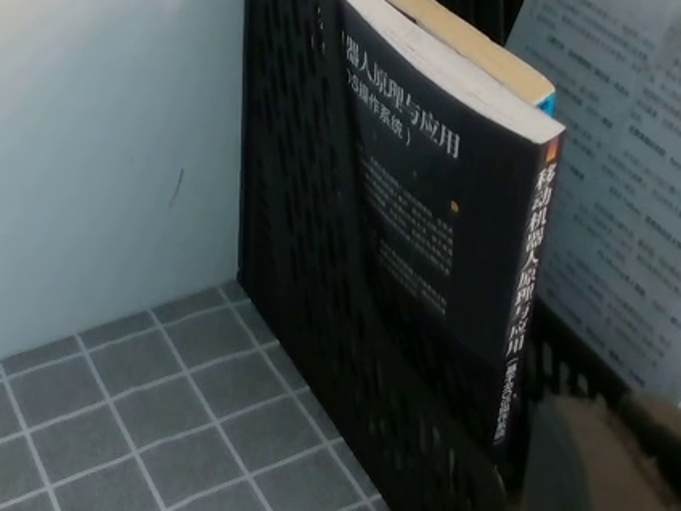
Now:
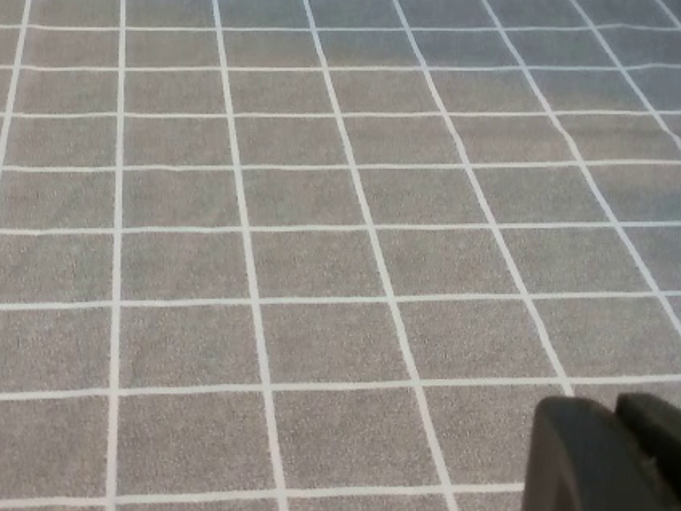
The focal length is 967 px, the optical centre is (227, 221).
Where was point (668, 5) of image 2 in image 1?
[202, 388]
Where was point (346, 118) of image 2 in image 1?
out of view
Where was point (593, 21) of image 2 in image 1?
[135, 442]
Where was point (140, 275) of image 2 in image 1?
out of view
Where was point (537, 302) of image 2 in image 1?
out of view
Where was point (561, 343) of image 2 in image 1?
out of view
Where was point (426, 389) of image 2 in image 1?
out of view
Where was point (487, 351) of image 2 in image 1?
out of view
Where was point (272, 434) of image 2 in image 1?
out of view
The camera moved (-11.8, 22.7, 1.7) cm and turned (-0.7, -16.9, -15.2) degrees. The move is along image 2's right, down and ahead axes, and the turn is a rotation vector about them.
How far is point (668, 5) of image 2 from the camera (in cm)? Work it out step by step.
Match in image 1: (202, 388)
Lens distortion: small
With the camera's turn undone = (202, 388) rotated by (0.7, 16.9, 15.2) degrees = (446, 407)
Disparity in y = 407 - 5 = 402 px
Pixels from centre = 407 - 221 = 186 px
Depth = (focal length * move down - pixels from centre * move ahead) / disparity = (967 * 22.7 - 186 * 1.7) / 402 = (21950.9 - 316.2) / 402 = 21634.7 / 402 = 53.8 cm
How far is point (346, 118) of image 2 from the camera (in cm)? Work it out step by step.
Match in image 1: out of view, so can't triangulate
Estimated depth: about 44.0 cm
